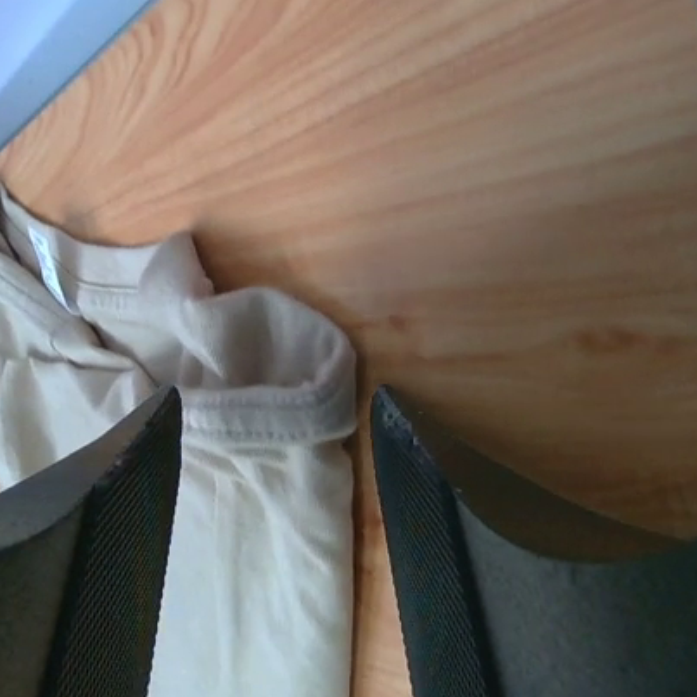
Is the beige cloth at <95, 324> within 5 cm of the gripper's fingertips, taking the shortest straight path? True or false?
false
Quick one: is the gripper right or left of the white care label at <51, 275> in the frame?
right
